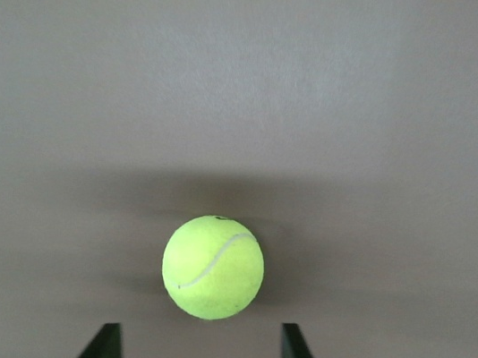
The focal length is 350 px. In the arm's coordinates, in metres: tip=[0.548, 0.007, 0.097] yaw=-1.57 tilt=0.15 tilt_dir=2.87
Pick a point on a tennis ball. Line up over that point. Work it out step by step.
Tennis ball: at (213, 262)
Going straight down, the gripper lands at: (209, 287)
Gap right in the picture ≈ 0.003 m
Gap up in the picture ≈ 0.015 m
Picture right, in the arm's axes = (cos(yaw), sin(yaw)) = (cos(-1.57), sin(-1.57)) = (0.001, -1.000)
Picture up, in the arm's axes = (-sin(yaw), cos(yaw)) = (1.000, 0.001)
Move = gap right * picture right + gap up * picture up = 0.003 * (0.001, -1.000) + 0.015 * (1.000, 0.001) = (0.015, -0.003) m
Target = tip + move = (0.548, 0.007) + (0.015, -0.003) = (0.563, 0.004) m
Length of the move = sqrt(0.015^2 + (-0.003)^2) = 0.015 m
Lined up already (within 0.02 m)? 0.015 < 0.02, so yes
